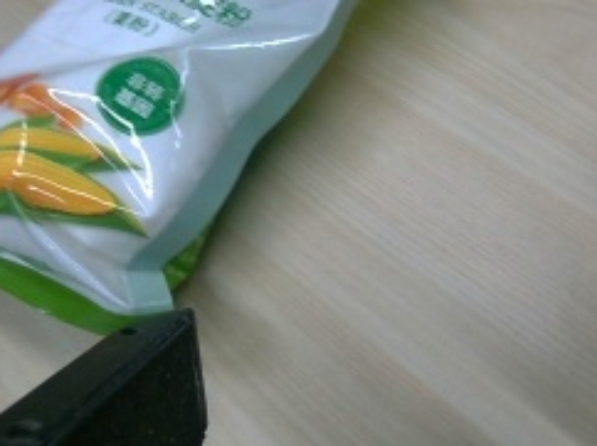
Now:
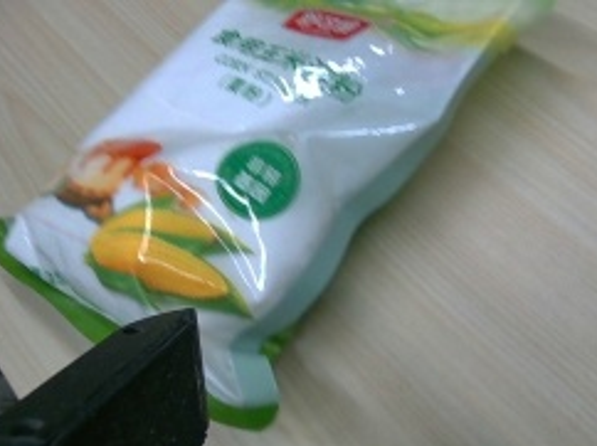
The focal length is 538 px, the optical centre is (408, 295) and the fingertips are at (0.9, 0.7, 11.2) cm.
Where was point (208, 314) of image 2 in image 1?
[97, 231]
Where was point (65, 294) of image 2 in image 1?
out of view
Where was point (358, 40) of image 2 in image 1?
out of view
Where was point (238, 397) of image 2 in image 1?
[129, 307]
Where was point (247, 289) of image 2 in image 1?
[137, 205]
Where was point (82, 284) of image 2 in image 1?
out of view
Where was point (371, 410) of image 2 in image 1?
[282, 327]
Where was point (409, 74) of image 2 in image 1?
out of view
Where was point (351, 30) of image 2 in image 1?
out of view
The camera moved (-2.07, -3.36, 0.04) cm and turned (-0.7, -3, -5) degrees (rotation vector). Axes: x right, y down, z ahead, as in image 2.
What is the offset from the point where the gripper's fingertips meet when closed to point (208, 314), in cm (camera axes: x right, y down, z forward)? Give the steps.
Match in image 1: (97, 231)
Lens distortion: small
With the camera's turn undone = (97, 231) rotated by (0.7, 3, 5) degrees = (140, 201)
Parallax in y = 201 - 314 = -113 px
Pixels from centre = 201 - 295 = -94 px
Depth = (focal length × move down - pixels from centre × move ahead) / parallax = (538 × (-3.36) - (-94) × 0.04) / (-113) = (-1807.68 - (-3.76)) / (-113) = -1803.92 / (-113) = 16.0 cm
Right of the camera = (x - centre x) × depth / focal length = (208 - 408) × 16.0 / 538 = -5.9 cm
Down from the camera = (y - centre y) × depth / focal length = (314 - 295) × 16.0 / 538 = 0.6 cm
From the fingertips = (right, down, depth) - fingertips = (-5.9, 0.6, 16.0) - (0.9, 0.7, 11.2) = (-6.8, -0.1, 4.8) cm
Would the fingertips close on that exact spot? no
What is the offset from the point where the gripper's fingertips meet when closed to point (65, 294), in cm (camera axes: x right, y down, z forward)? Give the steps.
Match in image 1: out of view, so can't triangulate
Depth ≈ 17.9 cm
Right of the camera = (x - centre x) × depth / focal length = (65 - 408) × 17.9 / 538 = -11.4 cm
Down from the camera = (y - centre y) × depth / focal length = (294 - 295) × 17.9 / 538 = 0.0 cm
From the fingertips = (right, down, depth) - fingertips = (-11.4, 0.0, 17.9) - (0.9, 0.7, 11.2) = (-12.3, -0.7, 6.7) cm
Would the fingertips close on that exact spot? no
